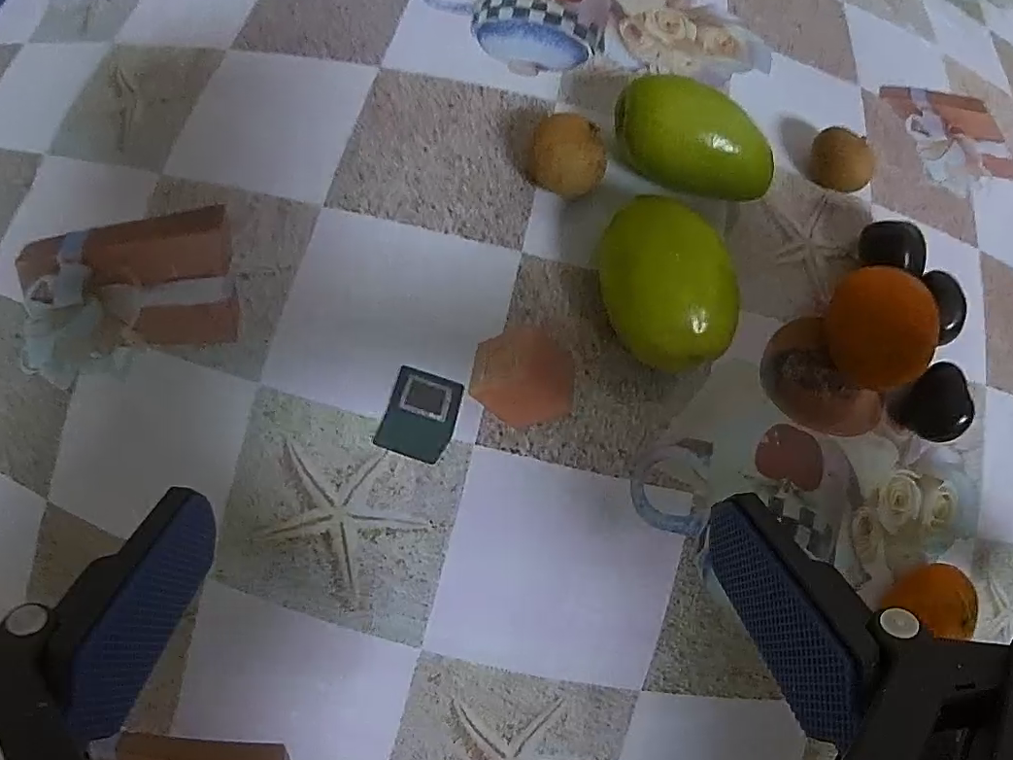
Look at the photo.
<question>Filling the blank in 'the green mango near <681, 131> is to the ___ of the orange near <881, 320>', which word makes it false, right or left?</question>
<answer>Right</answer>
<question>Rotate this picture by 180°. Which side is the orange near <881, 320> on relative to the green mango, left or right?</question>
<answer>Left</answer>
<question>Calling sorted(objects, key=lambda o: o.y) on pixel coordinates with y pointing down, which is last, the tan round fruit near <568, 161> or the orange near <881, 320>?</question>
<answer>The orange</answer>
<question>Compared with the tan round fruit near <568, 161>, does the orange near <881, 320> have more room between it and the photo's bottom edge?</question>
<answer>No</answer>
